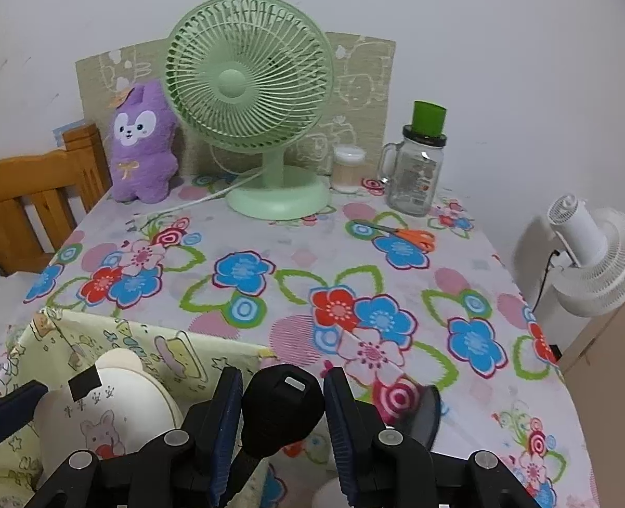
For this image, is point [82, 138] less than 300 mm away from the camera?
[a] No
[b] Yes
[a] No

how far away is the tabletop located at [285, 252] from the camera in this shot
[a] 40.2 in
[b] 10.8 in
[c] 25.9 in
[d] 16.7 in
[d] 16.7 in

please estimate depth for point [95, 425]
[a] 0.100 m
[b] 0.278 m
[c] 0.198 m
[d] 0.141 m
[a] 0.100 m

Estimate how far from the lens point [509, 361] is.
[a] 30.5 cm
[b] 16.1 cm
[a] 30.5 cm

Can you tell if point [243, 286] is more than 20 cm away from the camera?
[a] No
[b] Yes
[b] Yes

